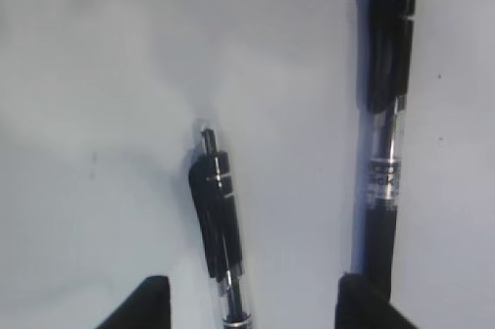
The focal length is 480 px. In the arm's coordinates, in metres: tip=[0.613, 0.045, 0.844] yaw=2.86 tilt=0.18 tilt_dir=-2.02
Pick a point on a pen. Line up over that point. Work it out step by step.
Pen: at (209, 174)
Going straight down, the gripper lands at: (247, 229)
Offset right in the image ≈ -0.014 m
Offset up in the image ≈ 0.024 m
Image right, in the arm's axes = (cos(yaw), sin(yaw)) = (cos(2.86), sin(2.86)) = (-0.961, 0.278)
Image up, in the arm's axes = (-sin(yaw), cos(yaw)) = (-0.278, -0.961)
Move = offset right * image right + offset up * image up = -0.014 * (-0.961, 0.278) + 0.024 * (-0.278, -0.961) = (0.007, -0.027) m
New position = tip + move = (0.613, 0.045) + (0.007, -0.027) = (0.620, 0.018) m
Length of the move = sqrt(0.007^2 + (-0.027)^2) = 0.028 m
Lined up before moving (within 0.02 m)? 0.028 >= 0.02, so no
